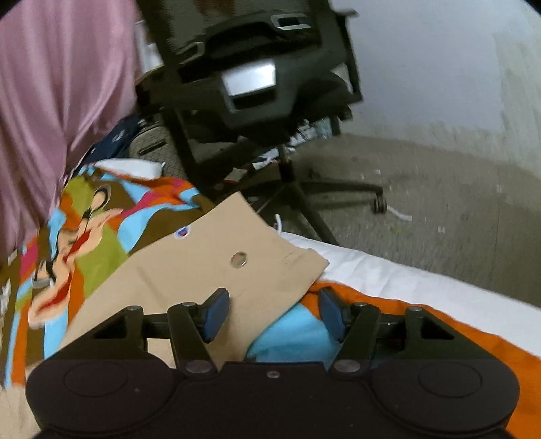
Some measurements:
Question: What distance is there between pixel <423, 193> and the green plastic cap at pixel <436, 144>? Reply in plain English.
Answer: I don't see a green plastic cap.

Question: Of the black office chair at pixel <256, 78> and pixel <399, 60>, which lies nearer to the camera? Reply in plain English.
Answer: The black office chair at pixel <256, 78> is nearer.

